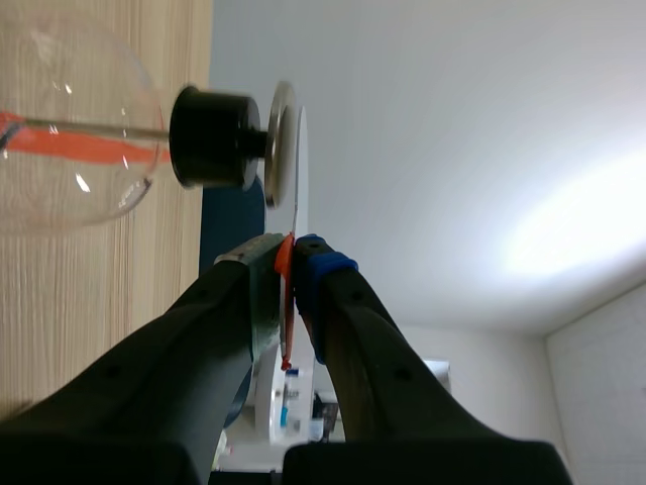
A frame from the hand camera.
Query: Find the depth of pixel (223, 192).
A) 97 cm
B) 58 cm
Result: B
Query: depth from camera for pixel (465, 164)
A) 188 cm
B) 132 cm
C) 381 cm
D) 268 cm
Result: B
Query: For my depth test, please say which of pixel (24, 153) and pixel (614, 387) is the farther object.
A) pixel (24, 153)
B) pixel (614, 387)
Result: B
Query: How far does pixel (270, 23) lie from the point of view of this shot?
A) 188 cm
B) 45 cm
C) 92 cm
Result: C
